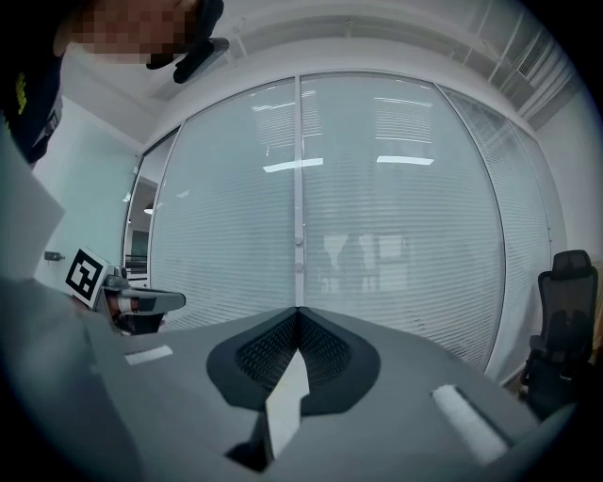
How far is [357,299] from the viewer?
475 millimetres

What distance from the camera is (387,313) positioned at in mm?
444

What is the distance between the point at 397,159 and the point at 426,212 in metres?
0.256

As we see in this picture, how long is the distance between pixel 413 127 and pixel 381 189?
44.6 centimetres

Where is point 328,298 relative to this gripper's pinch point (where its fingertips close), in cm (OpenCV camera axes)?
(10.7, 16.9, 38.9)

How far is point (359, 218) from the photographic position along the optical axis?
1.668 feet

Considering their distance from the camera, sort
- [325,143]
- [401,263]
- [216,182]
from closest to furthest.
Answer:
[401,263], [325,143], [216,182]

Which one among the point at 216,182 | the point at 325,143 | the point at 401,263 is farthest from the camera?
the point at 216,182

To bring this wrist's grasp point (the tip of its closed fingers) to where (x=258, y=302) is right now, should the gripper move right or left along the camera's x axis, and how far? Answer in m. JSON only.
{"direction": "left", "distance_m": 0.172}

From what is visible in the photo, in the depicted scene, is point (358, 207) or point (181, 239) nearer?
point (358, 207)

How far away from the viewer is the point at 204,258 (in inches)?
24.82

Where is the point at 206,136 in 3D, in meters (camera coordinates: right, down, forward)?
(-0.653, -0.707, 0.752)

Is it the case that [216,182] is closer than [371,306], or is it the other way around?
[371,306]

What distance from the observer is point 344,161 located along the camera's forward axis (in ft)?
1.791

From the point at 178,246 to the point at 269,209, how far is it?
61.1 centimetres

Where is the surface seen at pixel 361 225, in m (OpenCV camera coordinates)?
(0.223, -0.050, 0.504)

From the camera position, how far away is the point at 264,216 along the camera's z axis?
59.4 centimetres

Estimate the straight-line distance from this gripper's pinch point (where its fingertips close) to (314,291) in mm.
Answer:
431

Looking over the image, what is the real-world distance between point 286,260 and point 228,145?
29.35 inches

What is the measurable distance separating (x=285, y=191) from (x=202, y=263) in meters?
0.546

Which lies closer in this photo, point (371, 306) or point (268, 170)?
point (371, 306)

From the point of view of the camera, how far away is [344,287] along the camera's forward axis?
0.490 m

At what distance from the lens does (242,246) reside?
0.599 meters

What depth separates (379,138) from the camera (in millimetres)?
525

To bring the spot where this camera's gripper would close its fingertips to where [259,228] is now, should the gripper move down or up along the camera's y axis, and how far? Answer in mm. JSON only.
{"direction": "up", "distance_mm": 98}

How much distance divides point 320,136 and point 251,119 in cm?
48.3

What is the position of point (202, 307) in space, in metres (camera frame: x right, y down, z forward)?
(-0.510, 0.354, 0.604)
